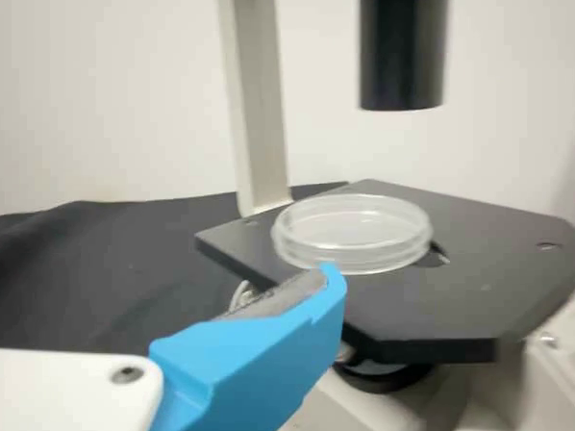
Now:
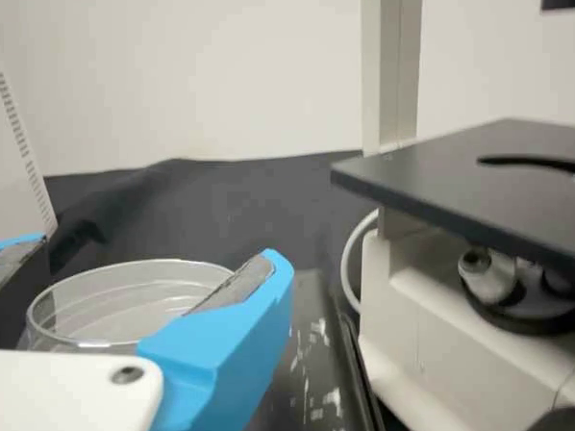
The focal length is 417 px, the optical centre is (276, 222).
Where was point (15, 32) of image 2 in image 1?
out of view
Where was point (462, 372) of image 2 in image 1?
[325, 429]
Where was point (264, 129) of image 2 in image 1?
[173, 168]
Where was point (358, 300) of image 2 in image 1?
hidden
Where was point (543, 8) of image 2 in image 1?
[364, 103]
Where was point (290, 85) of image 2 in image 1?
[197, 126]
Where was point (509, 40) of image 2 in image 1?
hidden
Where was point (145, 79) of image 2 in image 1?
[42, 120]
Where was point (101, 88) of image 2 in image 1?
out of view
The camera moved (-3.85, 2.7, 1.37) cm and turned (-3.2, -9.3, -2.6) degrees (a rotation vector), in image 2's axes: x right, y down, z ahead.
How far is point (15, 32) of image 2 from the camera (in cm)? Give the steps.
Match in image 1: out of view, so can't triangulate
Estimated depth ≈ 79.9 cm
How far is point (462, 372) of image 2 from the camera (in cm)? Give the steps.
Match in image 1: (325, 429)
Lens distortion: small
Without the rotation = (325, 429) rotated by (3.2, 9.3, 2.6) degrees = (384, 410)
Shift in x = 384 − 462 = -78 px
Pixels from centre = 384 − 276 = 108 px
Depth = (focal length × move right − pixels from centre × move ahead) ÷ shift = (417 × (-3.85) − 108 × 1.37) ÷ (-78) = (-1605.45 − 147.96) ÷ (-78) = -1753.41 ÷ (-78) = 22.5 cm
